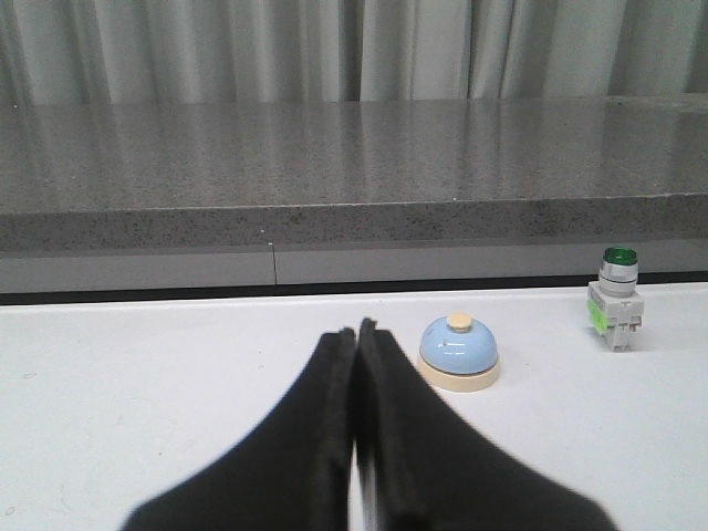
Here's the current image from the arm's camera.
Prompt: Depth ordering question: the point at x=178, y=50 in front of the point at x=59, y=358 relative to the camera?
a. No
b. Yes
Response: a. No

Prompt: Where along the depth axis is the point at x=231, y=84, counting from the camera?
a. 183 centimeters
b. 112 centimeters
Response: b. 112 centimeters

Prompt: Tell me which of the point at x=519, y=378 and the point at x=278, y=225 is more distant from the lens.
a. the point at x=278, y=225
b. the point at x=519, y=378
Response: a. the point at x=278, y=225

Prompt: So how far away from us is the point at x=271, y=435 in this picture?
a. 23 centimeters
b. 11 centimeters
c. 8 centimeters
d. 16 centimeters
Response: c. 8 centimeters

Prompt: What is the depth value of the point at x=188, y=96?
a. 65 centimeters
b. 109 centimeters
Response: b. 109 centimeters

Prompt: Calculate the distance from the point at x=188, y=96 to the point at x=178, y=50.
a. 9 centimeters
b. 15 centimeters
Response: a. 9 centimeters

